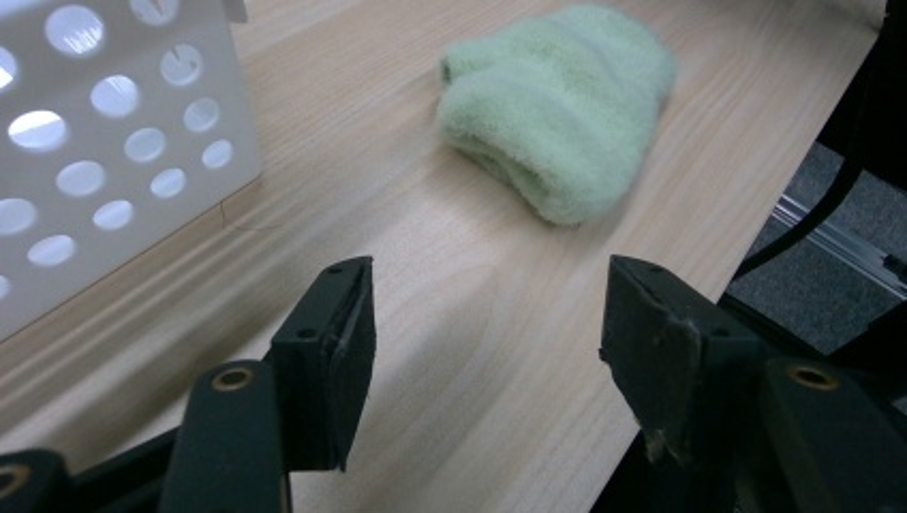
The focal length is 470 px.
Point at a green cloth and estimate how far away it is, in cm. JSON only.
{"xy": [559, 84], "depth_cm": 17.1}
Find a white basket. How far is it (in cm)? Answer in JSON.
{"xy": [131, 148], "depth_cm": 10.6}
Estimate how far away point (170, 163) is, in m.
0.118
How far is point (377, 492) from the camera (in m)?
0.115
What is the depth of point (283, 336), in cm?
6.9
